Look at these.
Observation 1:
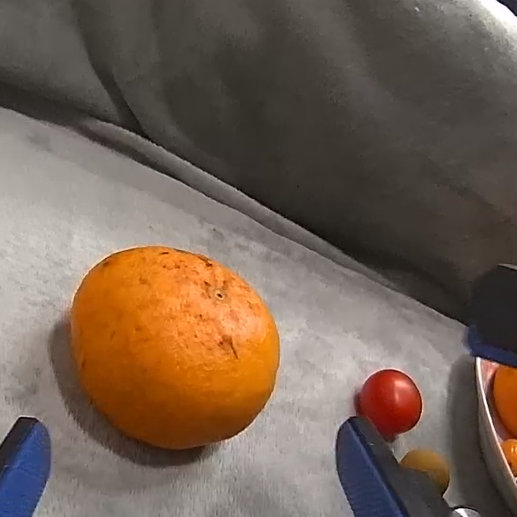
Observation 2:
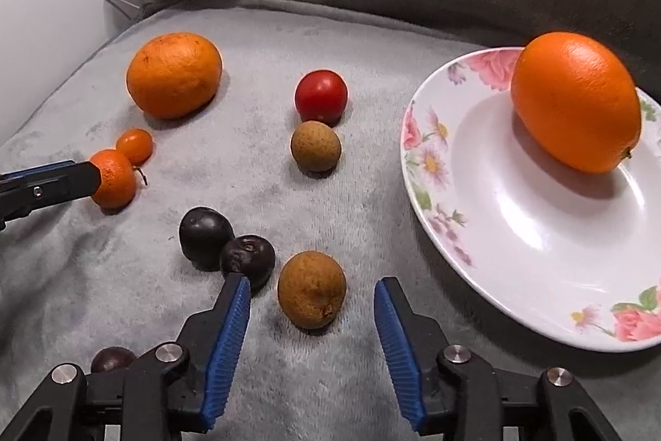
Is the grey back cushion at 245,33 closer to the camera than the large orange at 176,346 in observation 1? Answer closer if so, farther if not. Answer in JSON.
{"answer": "farther"}

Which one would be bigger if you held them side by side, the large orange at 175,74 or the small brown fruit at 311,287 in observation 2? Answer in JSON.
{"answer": "large orange"}

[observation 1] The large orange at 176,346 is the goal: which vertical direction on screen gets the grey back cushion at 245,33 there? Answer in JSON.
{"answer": "down"}

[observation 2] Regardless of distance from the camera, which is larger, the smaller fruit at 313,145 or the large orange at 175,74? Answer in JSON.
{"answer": "large orange"}

